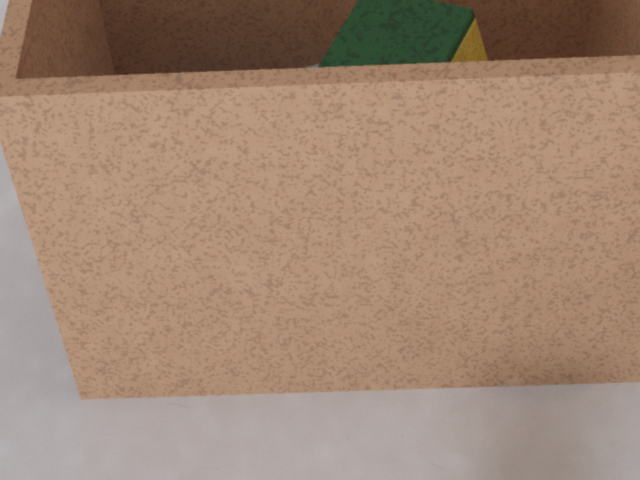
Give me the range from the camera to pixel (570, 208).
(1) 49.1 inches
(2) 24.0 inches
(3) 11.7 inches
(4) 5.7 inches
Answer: (2) 24.0 inches
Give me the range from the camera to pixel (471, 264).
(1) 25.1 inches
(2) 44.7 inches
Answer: (1) 25.1 inches
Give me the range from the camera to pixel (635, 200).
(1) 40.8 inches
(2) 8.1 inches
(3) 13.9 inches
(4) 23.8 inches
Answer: (4) 23.8 inches
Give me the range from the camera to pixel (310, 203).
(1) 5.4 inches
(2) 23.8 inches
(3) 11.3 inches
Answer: (2) 23.8 inches
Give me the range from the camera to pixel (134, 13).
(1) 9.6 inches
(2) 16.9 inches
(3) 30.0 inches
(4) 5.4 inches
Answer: (3) 30.0 inches
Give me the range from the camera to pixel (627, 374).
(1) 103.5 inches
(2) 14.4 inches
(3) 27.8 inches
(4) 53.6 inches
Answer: (3) 27.8 inches
